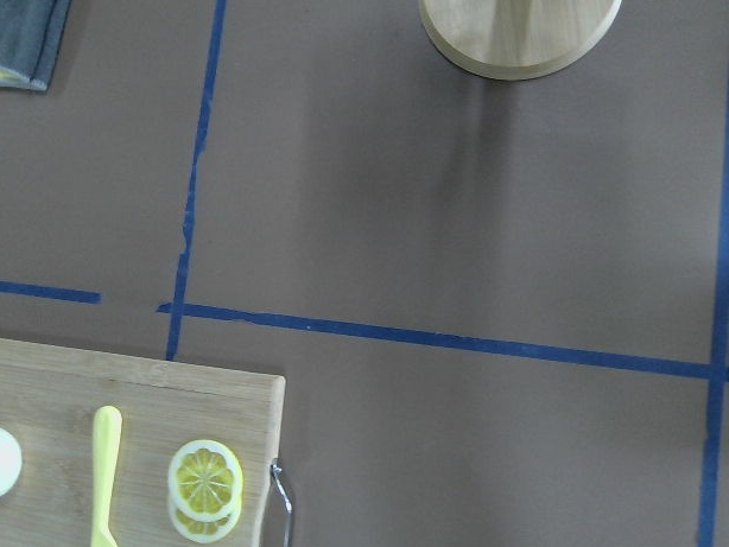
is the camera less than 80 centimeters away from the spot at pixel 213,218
Yes
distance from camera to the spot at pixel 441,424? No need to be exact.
The spot at pixel 441,424 sits about 40 centimeters away.
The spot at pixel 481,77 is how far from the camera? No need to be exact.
Its depth is about 42 centimeters.
